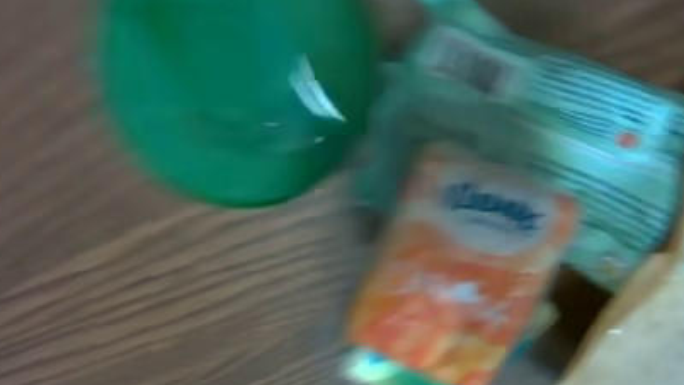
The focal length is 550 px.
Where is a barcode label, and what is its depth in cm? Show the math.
Pixel: (461, 60)
Opposite edges: (428, 45), (514, 81)
Apparent size = √((514 - 428)² + (81 - 45)²) = 93 px
Real size ≈ 3.0 cm
Depth = focal length × real size / apparent size = 550 × 3.0 / 93 = 17.7 cm
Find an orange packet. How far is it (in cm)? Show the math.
Pixel: (480, 230)
Opposite edges: (416, 370), (508, 168)
Apparent size = √((508 - 416)² + (370 - 168)²) = 222 px
Real size ≈ 7.4 cm
Depth = focal length × real size / apparent size = 550 × 7.4 / 222 = 18.3 cm
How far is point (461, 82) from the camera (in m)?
0.180
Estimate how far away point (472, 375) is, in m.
0.188
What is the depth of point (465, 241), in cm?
17.0
